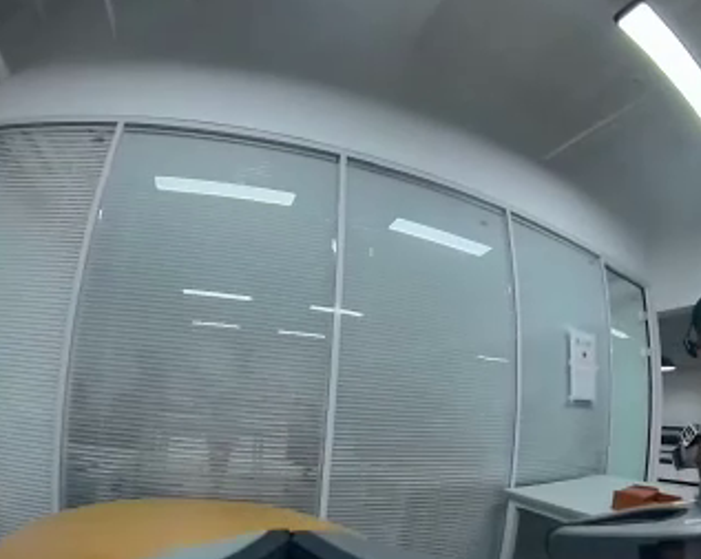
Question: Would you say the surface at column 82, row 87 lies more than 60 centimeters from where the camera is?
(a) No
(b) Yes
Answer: (b) Yes

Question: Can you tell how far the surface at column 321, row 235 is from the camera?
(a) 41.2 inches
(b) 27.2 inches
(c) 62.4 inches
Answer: (c) 62.4 inches

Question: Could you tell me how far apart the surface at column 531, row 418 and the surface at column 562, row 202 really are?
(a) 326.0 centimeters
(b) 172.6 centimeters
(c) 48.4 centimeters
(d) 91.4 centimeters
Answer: (b) 172.6 centimeters

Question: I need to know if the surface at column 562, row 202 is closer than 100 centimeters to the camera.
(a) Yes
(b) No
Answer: (b) No

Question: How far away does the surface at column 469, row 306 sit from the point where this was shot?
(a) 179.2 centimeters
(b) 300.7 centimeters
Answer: (a) 179.2 centimeters

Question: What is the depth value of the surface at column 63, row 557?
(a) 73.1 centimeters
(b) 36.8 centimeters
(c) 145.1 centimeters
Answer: (b) 36.8 centimeters

